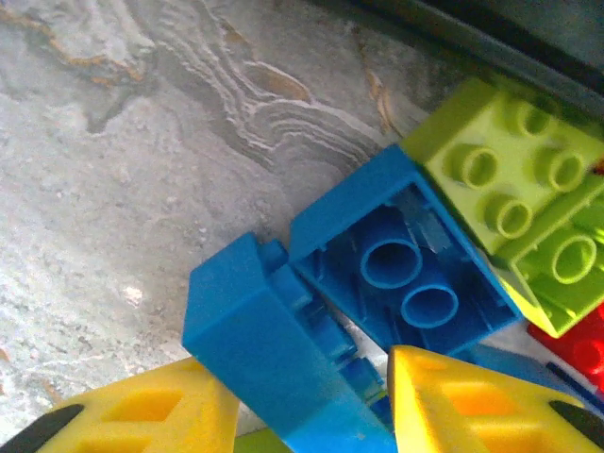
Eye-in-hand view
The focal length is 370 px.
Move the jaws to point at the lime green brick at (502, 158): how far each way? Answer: 43 millimetres to the right and 50 millimetres up
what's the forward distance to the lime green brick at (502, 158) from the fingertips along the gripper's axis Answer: 14 millimetres
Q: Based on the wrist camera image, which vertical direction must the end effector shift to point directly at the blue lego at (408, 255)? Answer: Up
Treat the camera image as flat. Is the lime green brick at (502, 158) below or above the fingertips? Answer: Above
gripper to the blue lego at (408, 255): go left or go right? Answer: Right
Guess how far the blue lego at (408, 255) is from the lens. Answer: 80 millimetres
